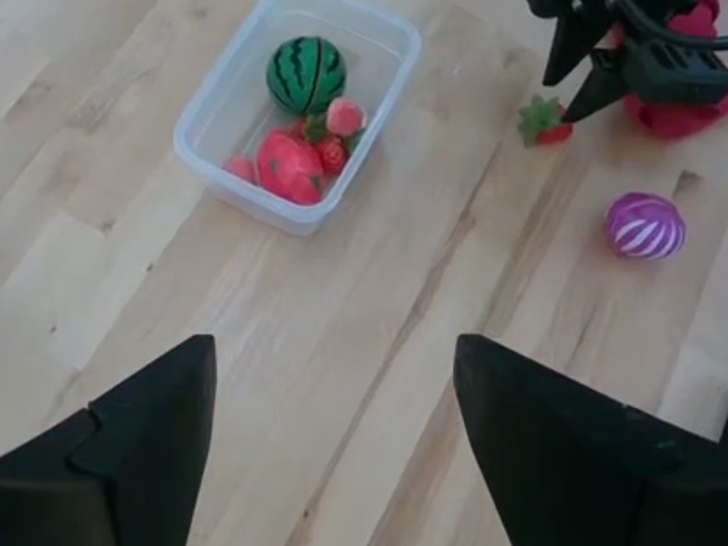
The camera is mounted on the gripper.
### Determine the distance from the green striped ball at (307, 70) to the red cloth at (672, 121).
Around 11.5 in, point to point.

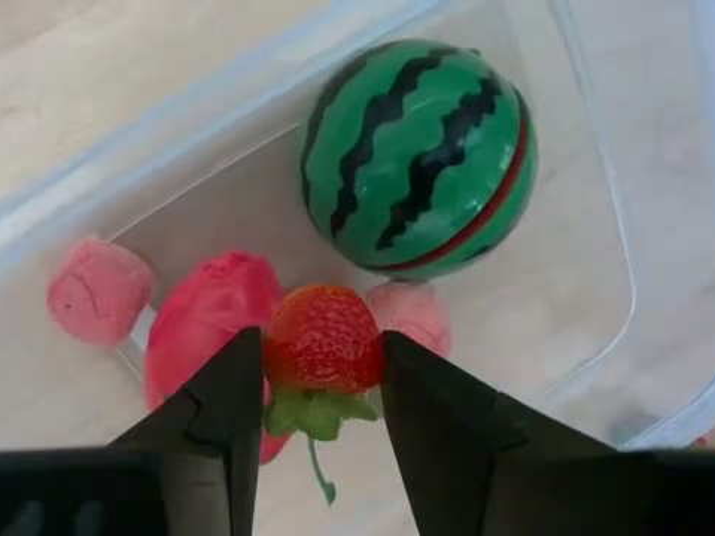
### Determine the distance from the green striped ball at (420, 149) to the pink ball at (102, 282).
Around 3.6 in, point to point.

